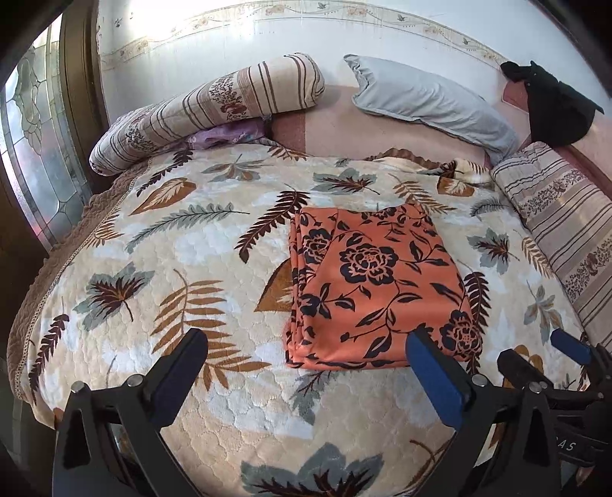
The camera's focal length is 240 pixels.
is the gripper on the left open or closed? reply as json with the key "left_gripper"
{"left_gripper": "open"}
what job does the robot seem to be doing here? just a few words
folding fabric
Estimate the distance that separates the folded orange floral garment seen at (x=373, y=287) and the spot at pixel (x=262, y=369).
Approximately 15.4 centimeters
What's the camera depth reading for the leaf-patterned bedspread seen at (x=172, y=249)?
Approximately 34.7 centimeters
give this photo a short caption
robot grippers over a bed with cloth on it
